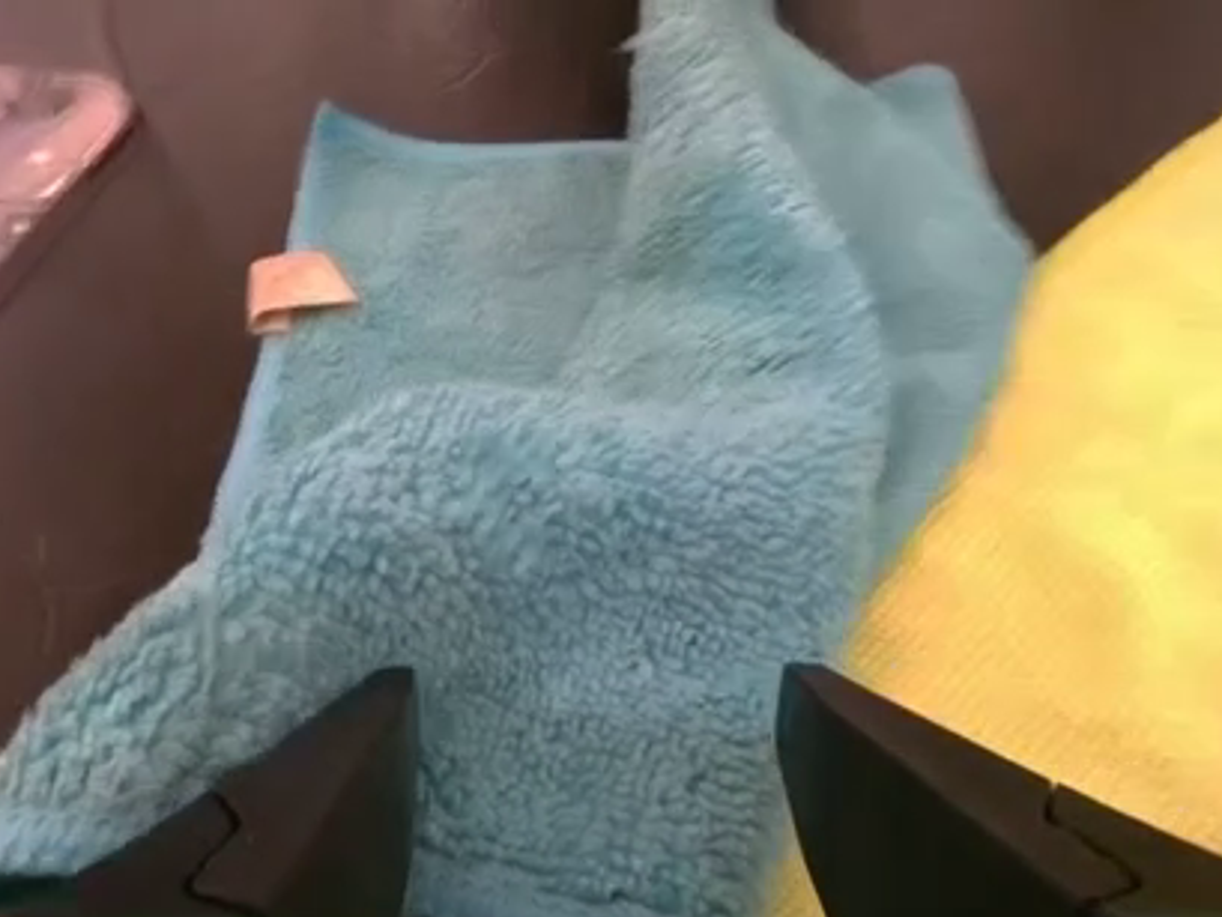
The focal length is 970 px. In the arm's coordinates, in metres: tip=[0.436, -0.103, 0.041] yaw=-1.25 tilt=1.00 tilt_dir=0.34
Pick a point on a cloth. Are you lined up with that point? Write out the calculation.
Cloth: pixel (1169, 607)
Going straight down, the gripper lands at: (600, 808)
Error right in the image: about 0.093 m
Error up in the image: about 0.033 m
Image right, in the arm's axes = (cos(yaw), sin(yaw)) = (cos(-1.25), sin(-1.25)) = (0.315, -0.949)
Image up, in the arm's axes = (-sin(yaw), cos(yaw)) = (0.949, 0.315)
Move = error right * image right + error up * image up = 0.093 * (0.315, -0.949) + 0.033 * (0.949, 0.315) = (0.061, -0.078) m
Goal = tip + move = (0.436, -0.103) + (0.061, -0.078) = (0.497, -0.181) m
Distance to move = sqrt(0.061^2 + (-0.078)^2) = 0.099 m
Lined up (within 0.02 m)? 0.099 >= 0.02, so no
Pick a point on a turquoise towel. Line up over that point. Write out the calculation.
Turquoise towel: pixel (503, 518)
Going straight down, the gripper lands at: (600, 808)
Error right in the image: about -0.012 m
Error up in the image: about 0.036 m
Image right, in the arm's axes = (cos(yaw), sin(yaw)) = (cos(-1.25), sin(-1.25)) = (0.315, -0.949)
Image up, in the arm's axes = (-sin(yaw), cos(yaw)) = (0.949, 0.315)
Move = error right * image right + error up * image up = -0.012 * (0.315, -0.949) + 0.036 * (0.949, 0.315) = (0.030, 0.023) m
Goal = tip + move = (0.436, -0.103) + (0.030, 0.023) = (0.466, -0.080) m
Distance to move = sqrt(0.030^2 + 0.023^2) = 0.038 m
Lined up before the move (within 0.02 m)? 0.038 >= 0.02, so no
